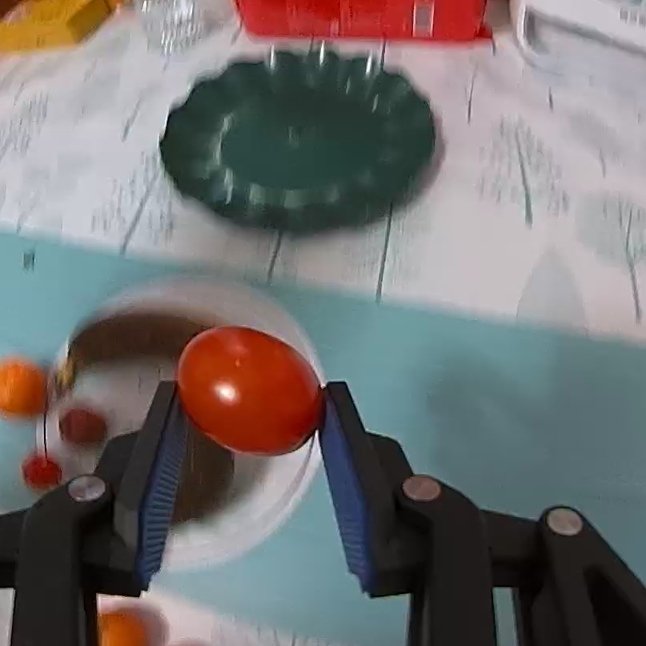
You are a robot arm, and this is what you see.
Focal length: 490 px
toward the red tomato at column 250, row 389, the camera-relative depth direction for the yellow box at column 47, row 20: closer
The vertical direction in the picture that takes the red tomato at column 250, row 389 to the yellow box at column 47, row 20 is up.
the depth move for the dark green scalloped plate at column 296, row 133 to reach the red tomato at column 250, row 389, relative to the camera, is closer
